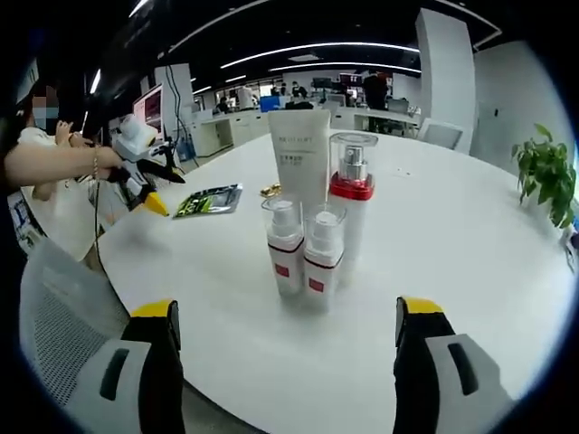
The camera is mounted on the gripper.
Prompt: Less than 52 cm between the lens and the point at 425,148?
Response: No

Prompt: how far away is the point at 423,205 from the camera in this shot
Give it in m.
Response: 0.330 m

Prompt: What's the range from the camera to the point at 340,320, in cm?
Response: 18.0 cm

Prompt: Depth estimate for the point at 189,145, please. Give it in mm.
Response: 3360 mm

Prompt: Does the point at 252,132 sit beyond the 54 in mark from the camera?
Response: Yes

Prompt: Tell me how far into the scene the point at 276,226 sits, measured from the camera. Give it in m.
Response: 0.156 m

